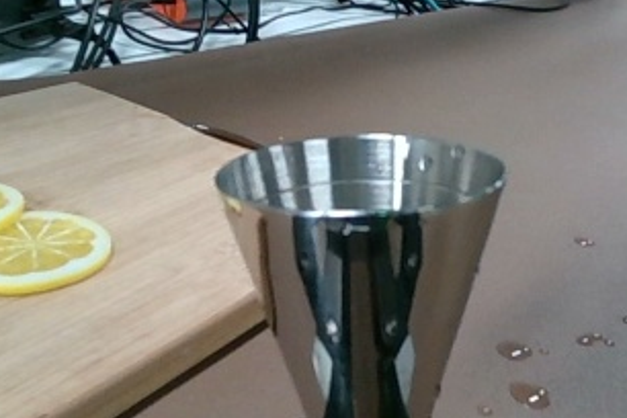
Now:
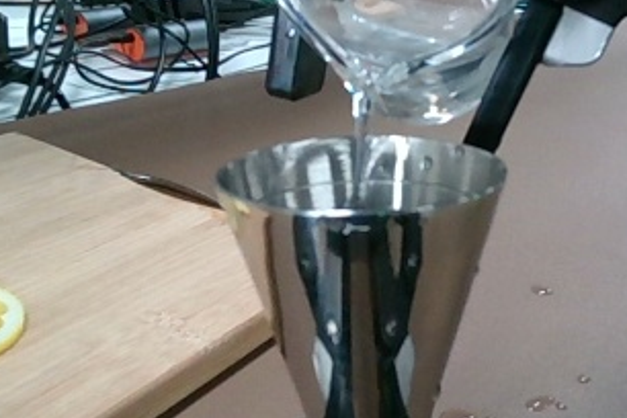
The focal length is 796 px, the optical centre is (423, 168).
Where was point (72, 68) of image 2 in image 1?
[119, 27]
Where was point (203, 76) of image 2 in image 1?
[244, 39]
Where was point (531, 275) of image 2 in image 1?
[573, 228]
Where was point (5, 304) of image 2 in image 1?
[92, 231]
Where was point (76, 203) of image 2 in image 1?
[144, 147]
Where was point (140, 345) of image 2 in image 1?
[220, 271]
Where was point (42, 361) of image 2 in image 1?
[132, 282]
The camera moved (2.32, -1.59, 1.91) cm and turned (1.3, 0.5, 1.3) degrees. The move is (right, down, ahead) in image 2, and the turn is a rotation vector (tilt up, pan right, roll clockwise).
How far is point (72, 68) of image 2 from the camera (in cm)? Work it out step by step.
Match in image 1: (119, 27)
Lens distortion: small
With the camera's turn undone = (119, 27) rotated by (-1.3, -0.5, -1.3) degrees = (109, 52)
Shift in x = 109 − 72 = 37 px
Pixels from centre = 109 − 423 = -314 px
Depth = (focal length × move right − pixels from centre × move ahead) ÷ shift = (796 × 2.32 − (-314) × 1.91) ÷ 37 = (1846.72 − (-599.74)) ÷ 37 = 2446.46 ÷ 37 = 66.1 cm
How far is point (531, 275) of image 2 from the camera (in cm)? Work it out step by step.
Match in image 1: (573, 228)
Lens distortion: small
With the camera's turn undone = (573, 228) rotated by (-1.3, -0.5, -1.3) degrees = (568, 243)
Shift in x = 568 − 531 = 37 px
Pixels from centre = 568 − 423 = 145 px
Depth = (focal length × move right − pixels from centre × move ahead) ÷ shift = (796 × 2.32 − 145 × 1.91) ÷ 37 = (1846.72 − 276.95) ÷ 37 = 1569.77 ÷ 37 = 42.4 cm
